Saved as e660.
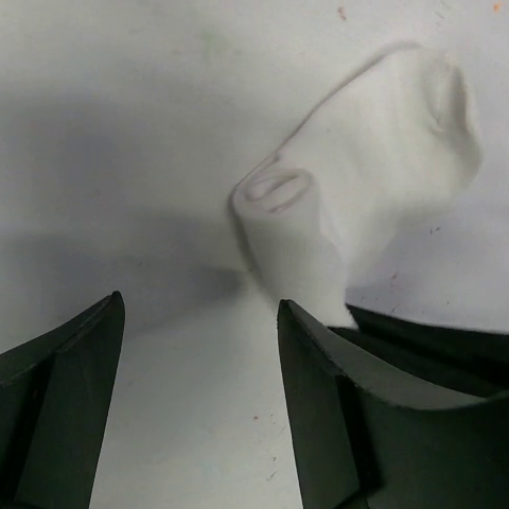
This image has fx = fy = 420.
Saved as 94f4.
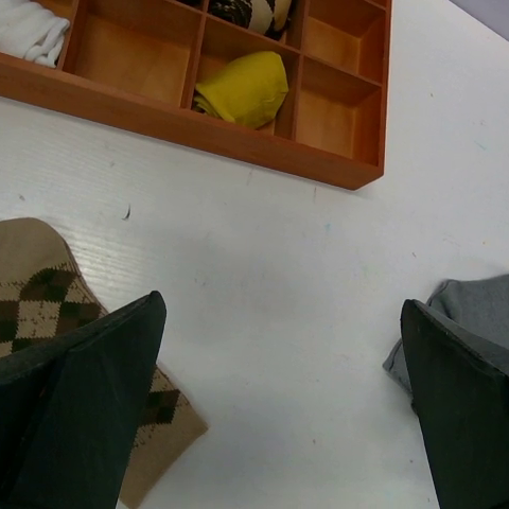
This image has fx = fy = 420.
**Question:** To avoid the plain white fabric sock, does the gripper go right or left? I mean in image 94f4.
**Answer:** right

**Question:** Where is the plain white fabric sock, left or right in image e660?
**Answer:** right

